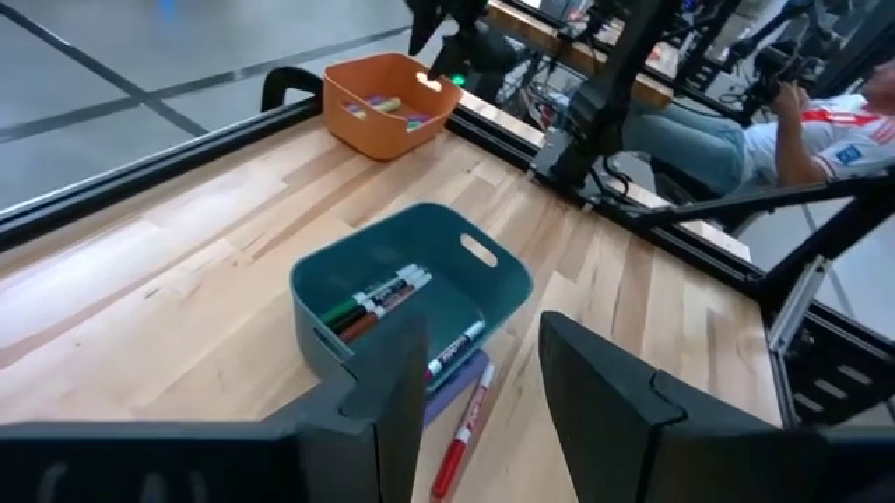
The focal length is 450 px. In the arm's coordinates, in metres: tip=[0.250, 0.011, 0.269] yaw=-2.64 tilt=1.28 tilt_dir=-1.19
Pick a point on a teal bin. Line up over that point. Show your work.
Teal bin: pixel (406, 301)
Going straight down, the gripper lands: below the image
Error right in the image ≈ 0.036 m
Error up in the image ≈ 0.259 m
Image right, in the arm's axes = (cos(yaw), sin(yaw)) = (cos(-2.64), sin(-2.64)) = (-0.877, -0.481)
Image up, in the arm's axes = (-sin(yaw), cos(yaw)) = (0.481, -0.877)
Move = error right × image right + error up × image up = 0.036 × (-0.877, -0.481) + 0.259 × (0.481, -0.877) = (0.093, -0.244) m
Target = tip + move = (0.250, 0.011) + (0.093, -0.244) = (0.343, -0.233) m
Length of the move = √(0.093² + (-0.244)²) = 0.261 m
Lined up already (within 0.02 m)? 0.261 ≥ 0.02, so no
